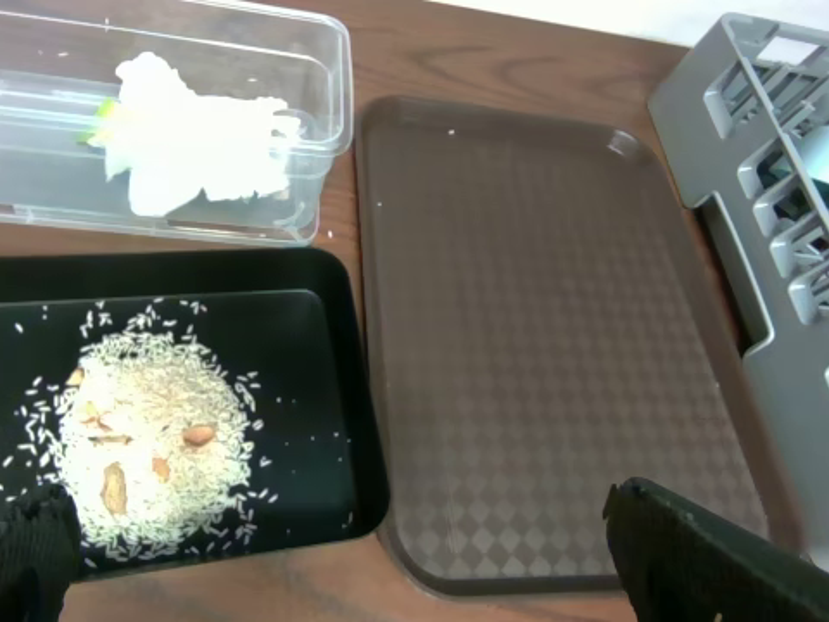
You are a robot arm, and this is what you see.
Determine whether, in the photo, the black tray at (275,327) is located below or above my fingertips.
Above
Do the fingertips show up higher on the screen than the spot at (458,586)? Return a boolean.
True
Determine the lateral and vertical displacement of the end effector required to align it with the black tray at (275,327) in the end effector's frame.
4.4 cm left; 10.8 cm down
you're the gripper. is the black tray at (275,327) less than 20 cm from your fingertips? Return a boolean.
False
